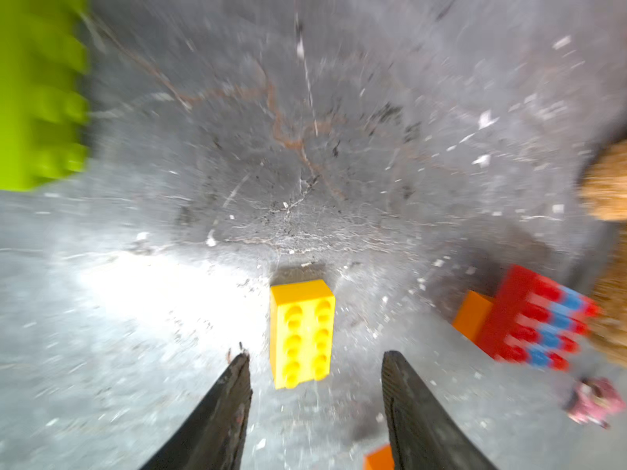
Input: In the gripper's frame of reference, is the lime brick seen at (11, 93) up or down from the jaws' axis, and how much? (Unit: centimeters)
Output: up: 8.5 cm
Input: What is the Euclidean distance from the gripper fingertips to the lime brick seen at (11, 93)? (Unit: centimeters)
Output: 12.0 cm
